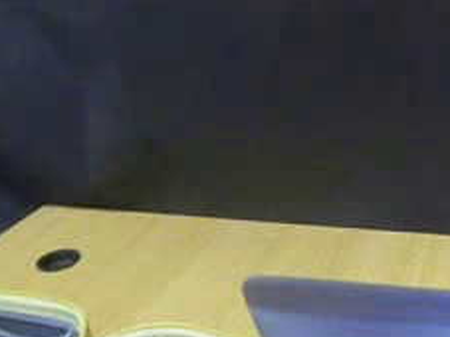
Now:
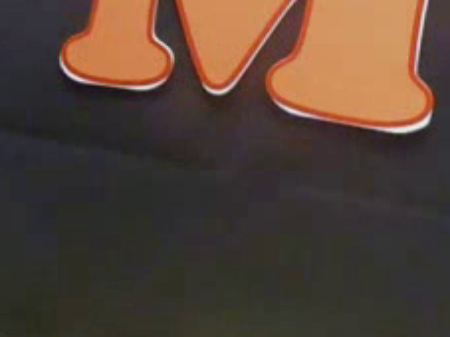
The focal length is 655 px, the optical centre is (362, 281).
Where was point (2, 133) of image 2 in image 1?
out of view
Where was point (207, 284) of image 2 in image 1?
[424, 106]
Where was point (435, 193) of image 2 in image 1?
out of view
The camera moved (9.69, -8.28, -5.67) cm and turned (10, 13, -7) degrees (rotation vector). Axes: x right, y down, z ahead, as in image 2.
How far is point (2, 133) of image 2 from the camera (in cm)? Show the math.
Same point in image 1: out of view, so can't triangulate
Estimated depth ≈ 60.6 cm
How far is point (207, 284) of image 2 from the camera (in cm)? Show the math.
Same point in image 1: (424, 106)
Lens distortion: too large to triangulate
Estimated depth ≈ 66.4 cm
